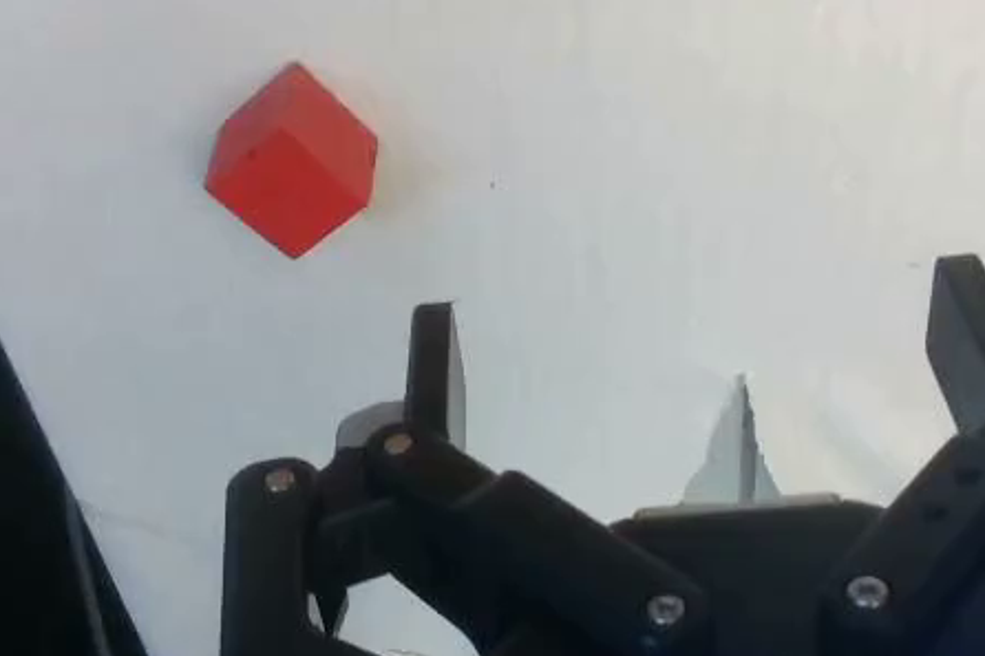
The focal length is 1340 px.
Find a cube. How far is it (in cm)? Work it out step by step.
Pixel: (290, 160)
Edges: (237, 109), (348, 220)
Size in the image = sqrt((348 - 237)^2 + (220 - 109)^2) = 157 px
Real size: about 7.0 cm
Depth = focal length * real size / size in the image = 1340 * 7.0 / 157 = 59.7 cm
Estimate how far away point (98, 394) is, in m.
0.71
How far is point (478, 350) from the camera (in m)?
0.68
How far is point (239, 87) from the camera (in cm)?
57.8
